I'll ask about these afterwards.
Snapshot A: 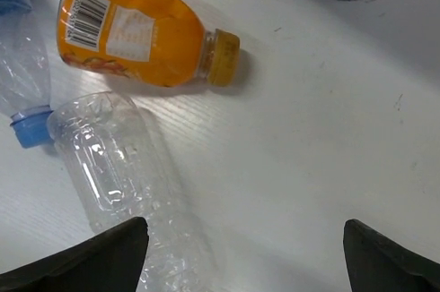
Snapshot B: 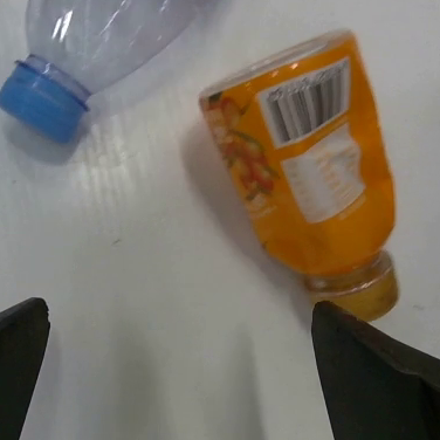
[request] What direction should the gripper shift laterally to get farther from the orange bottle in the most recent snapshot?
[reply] left
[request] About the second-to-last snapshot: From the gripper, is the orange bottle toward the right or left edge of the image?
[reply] left
